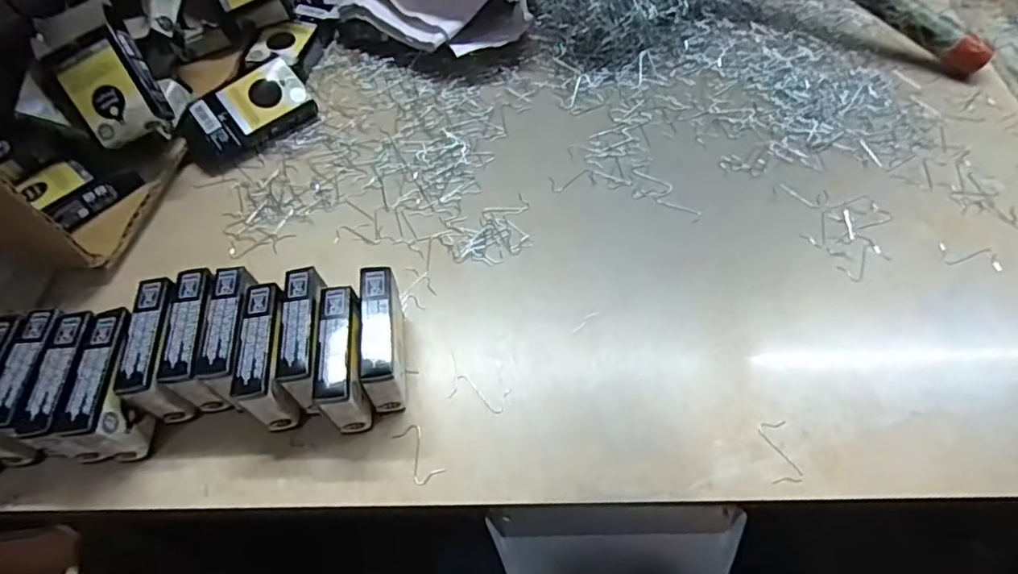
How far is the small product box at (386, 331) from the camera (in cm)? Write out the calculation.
Edges: (376, 267), (385, 413)
True size ≈ 9.0 cm
Size in pixels = √((385 − 376)² + (413 − 267)²) = 146 px
Focal length ≈ 580 px
Distance = focal length × true size ÷ size in pixels = 580 × 9.0 ÷ 146 = 35.8 cm
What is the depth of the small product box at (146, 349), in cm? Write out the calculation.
Edges: (140, 281), (169, 423)
True size ≈ 8.8 cm
Size in pixels = √((169 − 140)² + (423 − 281)²) = 145 px
Distance = focal length × true size ÷ size in pixels = 580 × 8.8 ÷ 145 = 35.2 cm
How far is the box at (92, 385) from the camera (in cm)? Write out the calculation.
Edges: (97, 313), (134, 461)
True size ≈ 9.1 cm
Size in pixels = √((134 − 97)² + (461 − 313)²) = 153 px
Distance = focal length × true size ÷ size in pixels = 580 × 9.1 ÷ 153 = 34.5 cm
